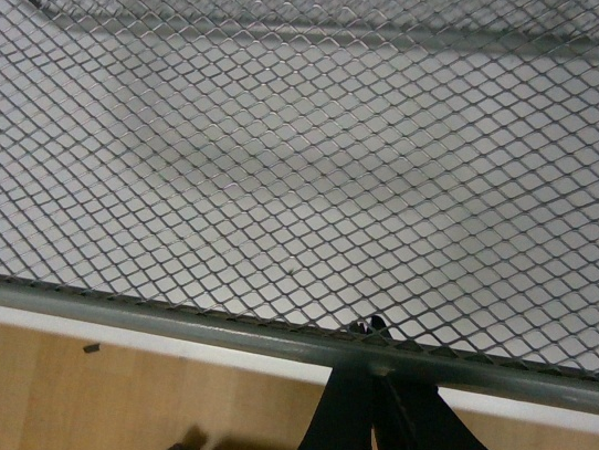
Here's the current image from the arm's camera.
Estimate the real-world distance between pixel [43, 290] and pixel [308, 349]. Answer in inches. A rough figure will do. Leave out the unit.
2
Estimate the real-world distance between pixel [549, 377] and pixel [392, 378]. Answer in inches. A rough figure will do. Leave out the unit.
1
Estimate the real-world distance between pixel [268, 328] and pixel [231, 360]. Answer in inches. A rough figure will do. Leave out the unit.
7
Can you tell how far pixel [549, 377] is from the camera in inches? A rough figure will do. Leave out the unit.
3
Which sits closer to the camera, pixel [231, 360] or pixel [43, 290], in this frame?
pixel [43, 290]
Estimate the camera's range to pixel [308, 349]. Answer in inches. A rough figure will do. Leave out the unit.
3
Does the gap between the lens and pixel [392, 378] exceed 1 in?
Yes
